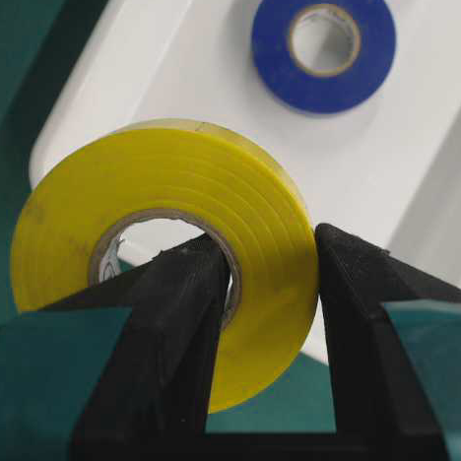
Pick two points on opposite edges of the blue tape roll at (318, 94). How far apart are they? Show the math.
Actual size ≈ 7.3 cm
Opposite edges: (253, 50), (394, 50)
Size in the image = 394 - 253 = 141 px
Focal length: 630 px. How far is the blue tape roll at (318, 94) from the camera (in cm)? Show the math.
Distance = focal length · actual size / size in the image = 630 · 7.3 / 141 = 32.6 cm
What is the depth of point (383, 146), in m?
0.346
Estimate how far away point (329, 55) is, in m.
0.335
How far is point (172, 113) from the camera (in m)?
0.343
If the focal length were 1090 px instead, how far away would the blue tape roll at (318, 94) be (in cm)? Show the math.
Distance = focal length · actual size / size in the image = 1090 · 7.3 / 141 = 56.4 cm
